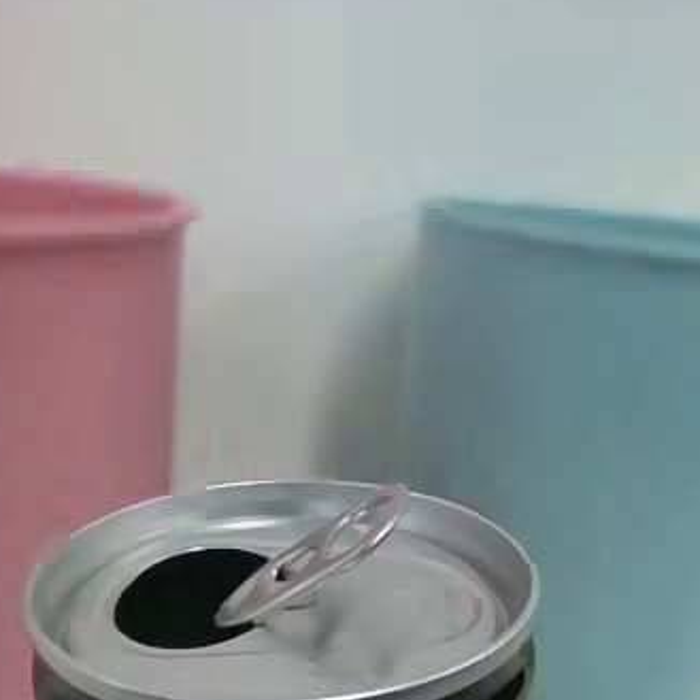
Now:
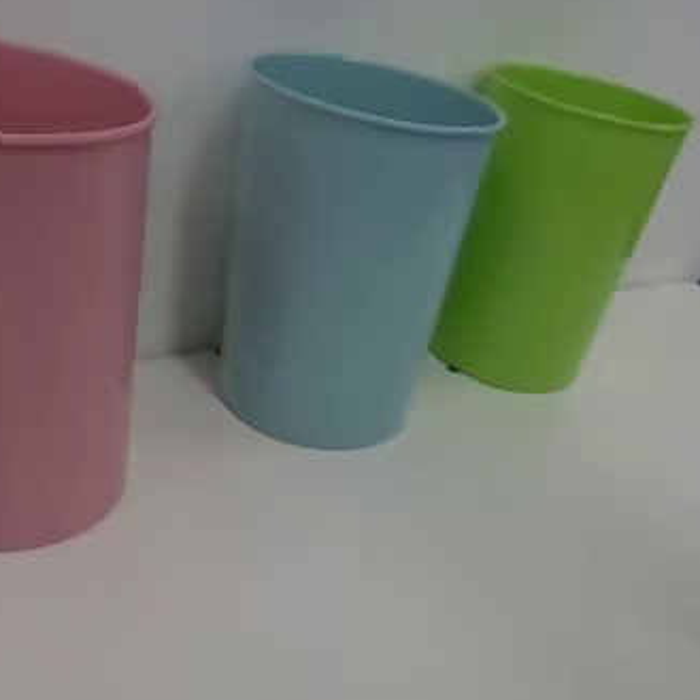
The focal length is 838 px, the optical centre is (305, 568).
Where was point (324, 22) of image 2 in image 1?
[553, 164]
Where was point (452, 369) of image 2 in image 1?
out of view
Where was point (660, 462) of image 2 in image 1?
out of view
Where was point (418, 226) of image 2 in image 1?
out of view
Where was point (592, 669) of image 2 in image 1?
out of view
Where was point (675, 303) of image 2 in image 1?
out of view
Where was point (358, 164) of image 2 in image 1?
[612, 334]
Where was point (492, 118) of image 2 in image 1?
out of view
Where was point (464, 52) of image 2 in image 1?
out of view
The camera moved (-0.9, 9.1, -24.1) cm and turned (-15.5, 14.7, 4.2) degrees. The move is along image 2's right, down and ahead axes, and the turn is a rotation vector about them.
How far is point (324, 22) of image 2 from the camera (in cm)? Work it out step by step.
Match in image 1: (553, 164)
Lens distortion: small
With the camera's turn undone = (553, 164) rotated by (15.5, -14.7, -4.2) degrees = (312, -153)
Disparity in y = -153 - 22 = -175 px
Pixels from centre = -153 - 568 = -721 px
Depth = (focal length × move down - pixels from centre × move ahead) / disparity = (838 × 9.1 - (-721) × (-24.1)) / (-175) = (7625.8 - 17376.1) / (-175) = -9750.3 / (-175) = 55.7 cm
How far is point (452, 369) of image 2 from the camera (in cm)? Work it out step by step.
Match in image 1: out of view, so can't triangulate
Depth ≈ 74.1 cm
